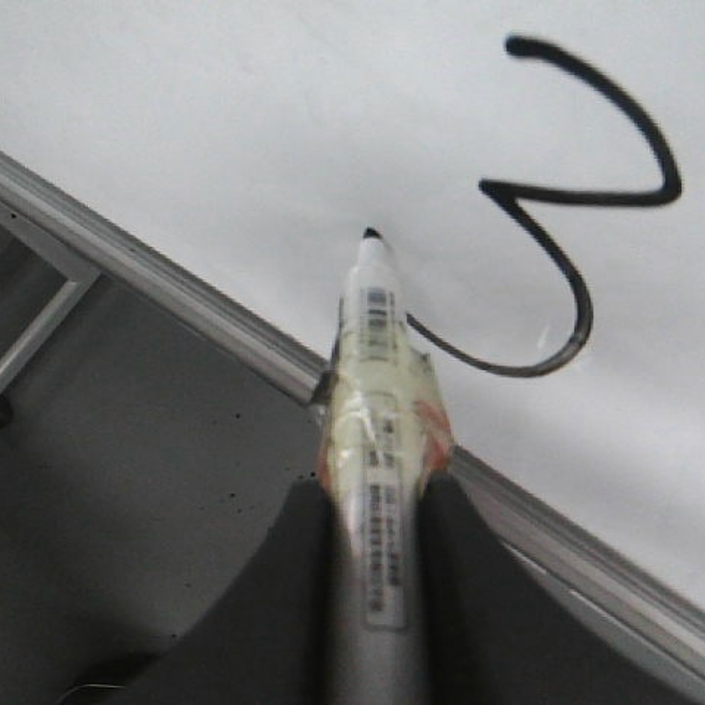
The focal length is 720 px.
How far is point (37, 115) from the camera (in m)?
0.23
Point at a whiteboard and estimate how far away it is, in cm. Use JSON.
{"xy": [243, 135], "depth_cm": 18.4}
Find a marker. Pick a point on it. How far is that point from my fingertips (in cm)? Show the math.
Where the fingertips would meet: pixel (381, 532), depth ≈ 11.7 cm
Marker: pixel (387, 432), depth ≈ 11.6 cm
Forward = object depth - fingertip depth = 11.6 - 11.7 = -0.1 cm
Right of the fingertips ≈ 0.1 cm
Down from the fingertips ≈ -1.6 cm
Total distance = sqrt(forward^2 + right^2 + down^2) = sqrt((-0.1)^2 + 0.1^2 + (-1.6)^2) = 1.6 cm
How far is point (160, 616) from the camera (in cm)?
99.4
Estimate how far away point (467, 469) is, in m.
0.21
